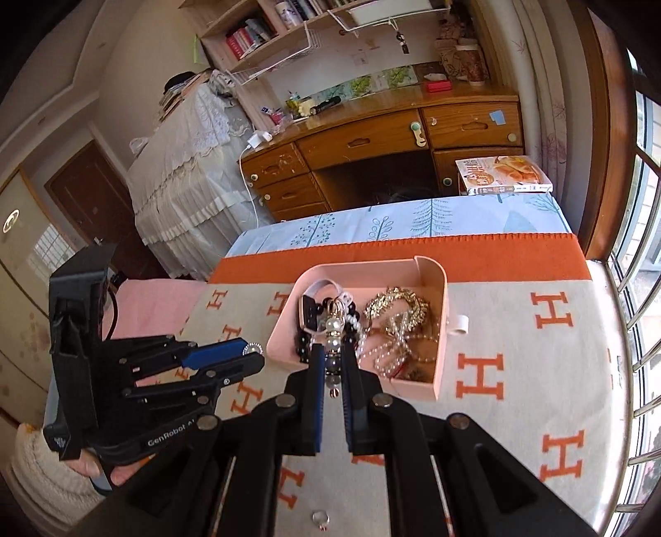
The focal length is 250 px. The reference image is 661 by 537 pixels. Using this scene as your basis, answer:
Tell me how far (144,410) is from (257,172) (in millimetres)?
1141

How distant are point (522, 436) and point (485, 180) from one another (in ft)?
1.86

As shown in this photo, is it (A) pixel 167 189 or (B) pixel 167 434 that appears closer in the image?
(B) pixel 167 434

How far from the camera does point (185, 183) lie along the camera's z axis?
117.5 centimetres

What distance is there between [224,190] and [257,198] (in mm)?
187

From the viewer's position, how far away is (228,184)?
1.14 metres

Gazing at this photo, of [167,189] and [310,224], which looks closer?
[310,224]

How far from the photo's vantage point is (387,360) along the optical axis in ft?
0.79

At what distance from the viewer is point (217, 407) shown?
0.952 feet

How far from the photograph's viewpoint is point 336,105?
3.468 ft

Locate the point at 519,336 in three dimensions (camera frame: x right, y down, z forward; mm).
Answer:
(183, 50, 193)

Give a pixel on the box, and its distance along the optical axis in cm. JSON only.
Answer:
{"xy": [444, 289], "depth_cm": 21.0}

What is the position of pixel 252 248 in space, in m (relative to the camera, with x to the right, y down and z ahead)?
(-0.170, -0.079, 0.520)

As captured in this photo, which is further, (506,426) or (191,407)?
(506,426)

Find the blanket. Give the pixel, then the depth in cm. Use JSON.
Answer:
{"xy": [517, 331], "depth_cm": 19.7}

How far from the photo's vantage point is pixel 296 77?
3.413 feet

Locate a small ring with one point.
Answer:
[321,519]

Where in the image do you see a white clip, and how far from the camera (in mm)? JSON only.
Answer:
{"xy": [461, 322], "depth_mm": 203}

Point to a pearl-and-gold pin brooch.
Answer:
(333, 331)

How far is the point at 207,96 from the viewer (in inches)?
35.36

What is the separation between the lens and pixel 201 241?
1.47m

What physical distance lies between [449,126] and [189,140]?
1.26 metres
